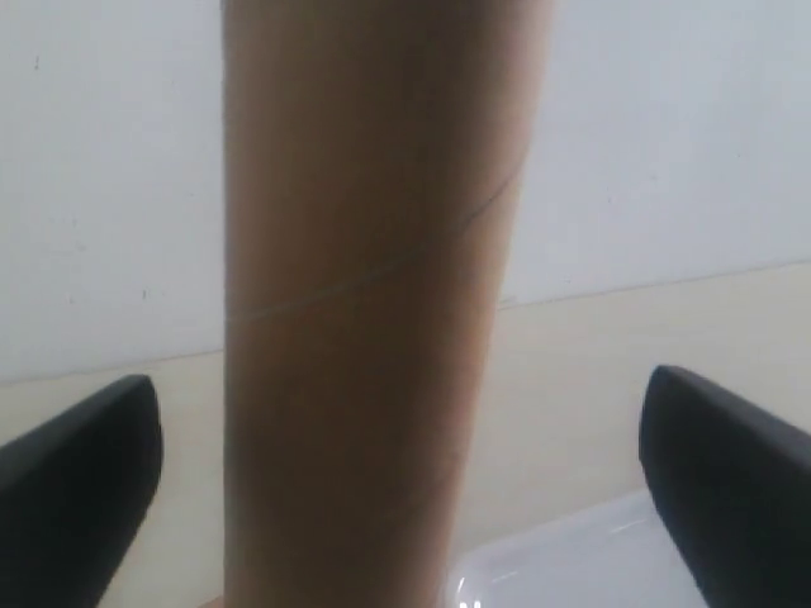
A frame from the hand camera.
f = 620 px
Q1. Calculate the gripper-frame translation, excluding approach, that aligns the gripper with the shallow white plastic tray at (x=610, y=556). [millimeters]
A1. right by 90 mm / down by 144 mm

Q2. Compute the distance along the gripper's forward axis from the finger tips to the shallow white plastic tray. [millimeters]
A2. 118 mm

